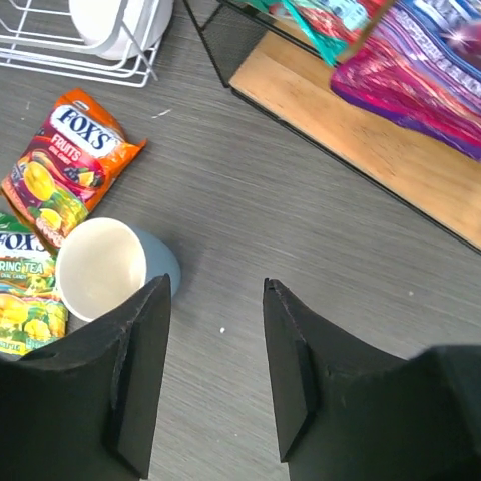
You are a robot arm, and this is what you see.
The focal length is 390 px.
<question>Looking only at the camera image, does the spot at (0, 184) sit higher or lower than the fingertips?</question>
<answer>higher</answer>
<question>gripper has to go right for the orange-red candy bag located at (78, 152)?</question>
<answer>nope</answer>
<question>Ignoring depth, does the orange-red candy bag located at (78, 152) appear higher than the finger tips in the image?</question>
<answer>yep</answer>
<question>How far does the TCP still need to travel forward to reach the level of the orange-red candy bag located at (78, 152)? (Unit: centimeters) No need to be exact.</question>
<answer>25</answer>
